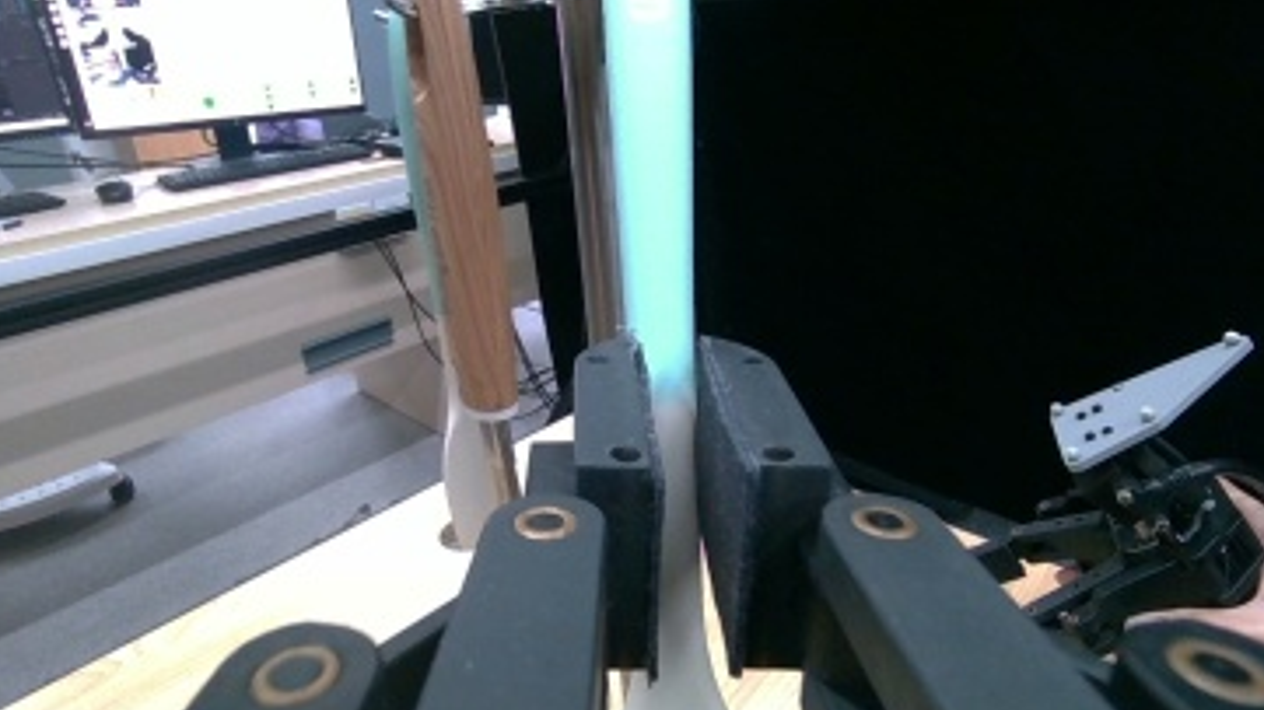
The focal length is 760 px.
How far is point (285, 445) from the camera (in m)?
2.014
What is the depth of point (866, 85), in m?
1.083
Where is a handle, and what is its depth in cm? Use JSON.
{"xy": [442, 54], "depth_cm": 18.2}
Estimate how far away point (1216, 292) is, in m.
0.849
